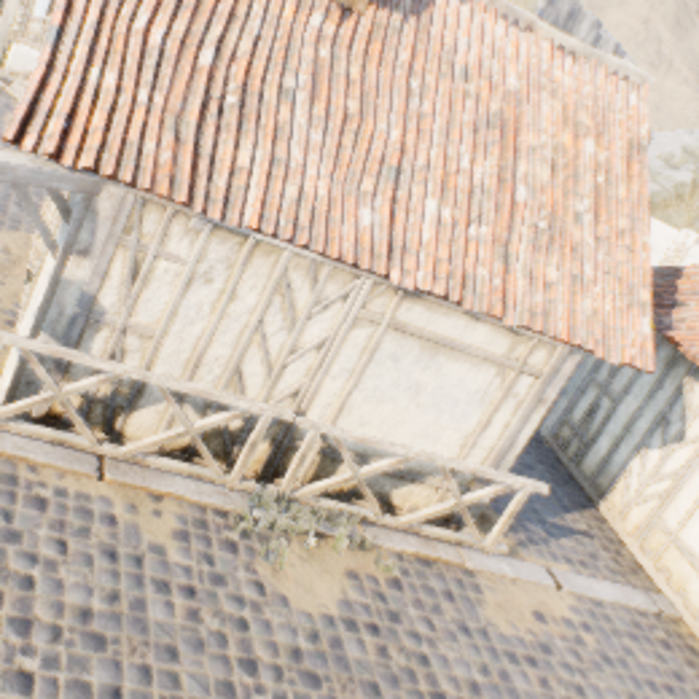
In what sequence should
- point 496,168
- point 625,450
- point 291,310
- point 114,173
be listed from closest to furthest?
1. point 114,173
2. point 291,310
3. point 496,168
4. point 625,450

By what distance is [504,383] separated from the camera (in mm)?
10358

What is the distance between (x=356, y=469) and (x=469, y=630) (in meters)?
2.07

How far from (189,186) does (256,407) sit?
2505 millimetres

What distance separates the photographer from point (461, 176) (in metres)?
9.94

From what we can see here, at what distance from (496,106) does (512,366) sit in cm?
318

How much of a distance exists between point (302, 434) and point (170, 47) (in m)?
4.51

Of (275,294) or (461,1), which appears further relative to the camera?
(461,1)

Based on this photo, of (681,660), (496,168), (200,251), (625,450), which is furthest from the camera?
(625,450)

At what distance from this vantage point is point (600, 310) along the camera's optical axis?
10.5m

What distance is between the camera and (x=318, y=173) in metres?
8.90

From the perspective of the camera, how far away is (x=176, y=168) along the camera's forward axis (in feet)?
26.6

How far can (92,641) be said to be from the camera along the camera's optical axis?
7.12 meters

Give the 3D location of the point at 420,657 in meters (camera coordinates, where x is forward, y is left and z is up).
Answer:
(9.01, -0.67, -3.01)

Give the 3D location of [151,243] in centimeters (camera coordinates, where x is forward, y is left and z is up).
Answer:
(833, 197, 108)

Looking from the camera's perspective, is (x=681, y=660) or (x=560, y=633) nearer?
(x=560, y=633)

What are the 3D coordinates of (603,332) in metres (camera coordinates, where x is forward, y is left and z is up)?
(10.42, -2.94, 0.26)

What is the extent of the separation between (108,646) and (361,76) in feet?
20.8

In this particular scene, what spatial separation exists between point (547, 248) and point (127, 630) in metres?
6.20

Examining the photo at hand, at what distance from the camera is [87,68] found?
786 centimetres

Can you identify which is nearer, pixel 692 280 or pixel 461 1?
pixel 461 1

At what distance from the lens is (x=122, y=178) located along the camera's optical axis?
25.6 ft

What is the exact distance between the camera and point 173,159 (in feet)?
26.5
